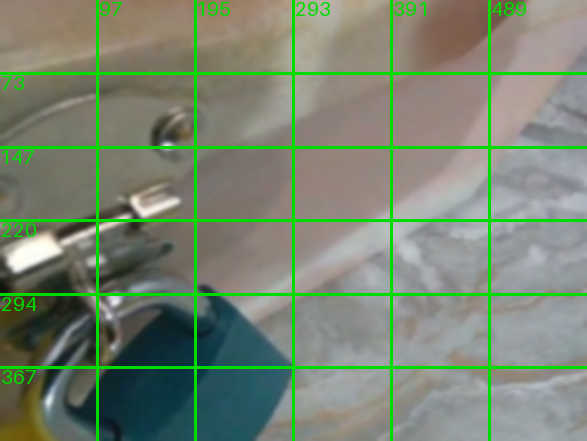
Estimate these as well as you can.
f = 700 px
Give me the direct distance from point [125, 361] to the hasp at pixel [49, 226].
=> approx. 2.5 cm
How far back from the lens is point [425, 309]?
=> approx. 15.1 cm
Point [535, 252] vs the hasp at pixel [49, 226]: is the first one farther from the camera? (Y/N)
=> Y
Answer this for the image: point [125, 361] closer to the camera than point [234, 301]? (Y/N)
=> Y
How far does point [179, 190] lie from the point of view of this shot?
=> approx. 8.4 cm
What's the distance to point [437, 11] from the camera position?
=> approx. 7.9 cm
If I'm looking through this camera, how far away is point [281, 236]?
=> approx. 11.5 cm
